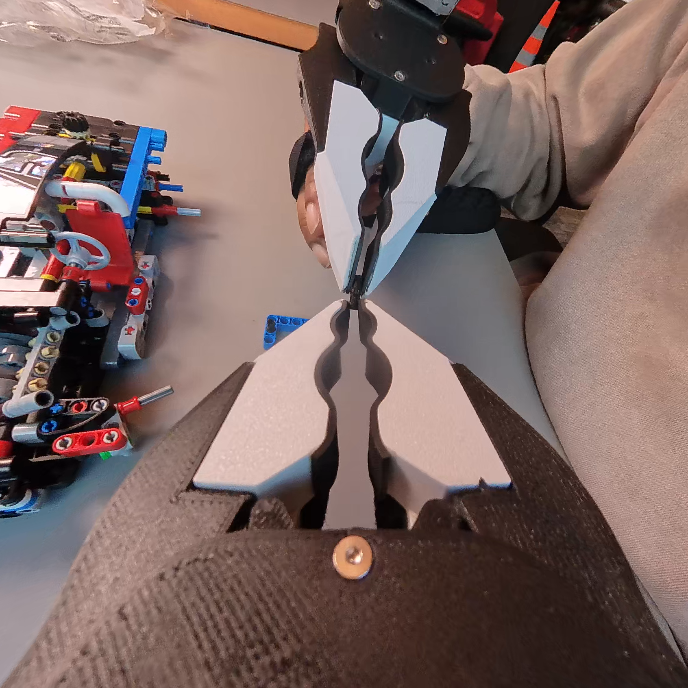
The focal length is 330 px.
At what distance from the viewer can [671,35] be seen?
21.9cm

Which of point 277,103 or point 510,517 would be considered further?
point 277,103

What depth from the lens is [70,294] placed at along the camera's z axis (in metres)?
0.15

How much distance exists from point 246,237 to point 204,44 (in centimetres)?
38.1

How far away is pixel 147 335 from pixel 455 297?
0.23m

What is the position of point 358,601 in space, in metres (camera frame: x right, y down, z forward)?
(0.002, 0.036, 0.047)

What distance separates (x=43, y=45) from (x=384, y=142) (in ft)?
1.41

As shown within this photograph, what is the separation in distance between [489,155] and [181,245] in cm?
27.5

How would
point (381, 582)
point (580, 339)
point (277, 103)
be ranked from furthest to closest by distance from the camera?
point (277, 103) > point (580, 339) > point (381, 582)

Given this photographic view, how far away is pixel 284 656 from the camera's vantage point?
43 mm

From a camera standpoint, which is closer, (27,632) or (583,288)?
(27,632)

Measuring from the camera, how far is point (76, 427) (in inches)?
5.62

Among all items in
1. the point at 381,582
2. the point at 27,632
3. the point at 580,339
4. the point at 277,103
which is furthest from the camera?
the point at 277,103

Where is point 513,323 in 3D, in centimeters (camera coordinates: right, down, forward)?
(14.4, -1.8, 27.0)

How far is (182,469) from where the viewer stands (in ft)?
0.23

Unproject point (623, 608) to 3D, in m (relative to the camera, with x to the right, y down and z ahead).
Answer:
(0.042, 0.039, 0.048)

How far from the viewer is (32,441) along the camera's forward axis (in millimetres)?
143

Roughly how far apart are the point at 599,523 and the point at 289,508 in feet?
0.19

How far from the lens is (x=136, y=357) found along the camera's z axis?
18.6cm

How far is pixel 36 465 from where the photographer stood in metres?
0.14

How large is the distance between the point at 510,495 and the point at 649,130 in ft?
0.92

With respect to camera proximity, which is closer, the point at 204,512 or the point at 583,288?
the point at 204,512

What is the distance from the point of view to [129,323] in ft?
0.62
